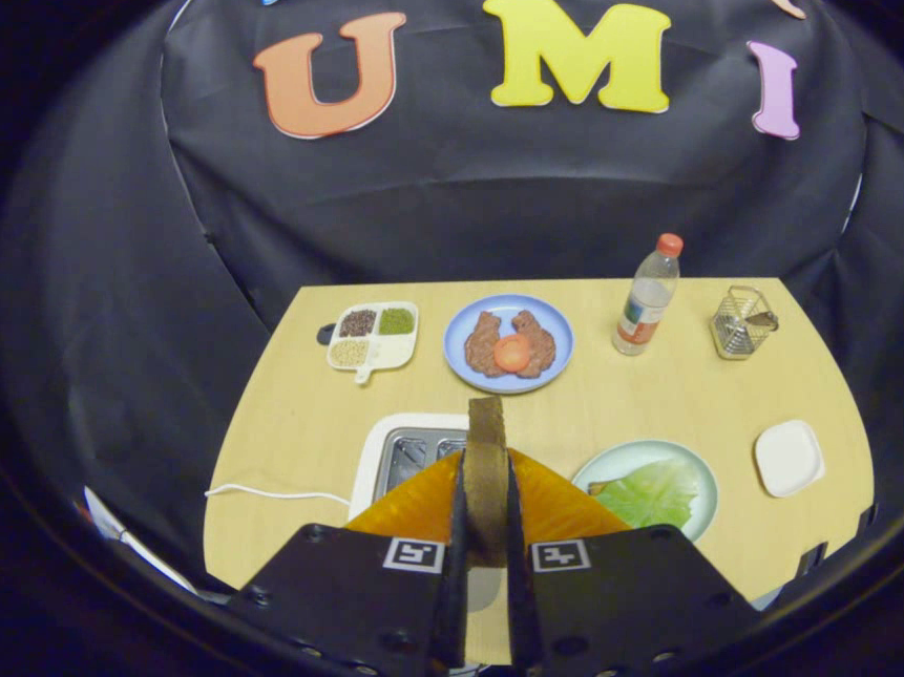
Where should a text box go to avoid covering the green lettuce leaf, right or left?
Left.
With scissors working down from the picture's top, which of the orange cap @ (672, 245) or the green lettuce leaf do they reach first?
The orange cap.
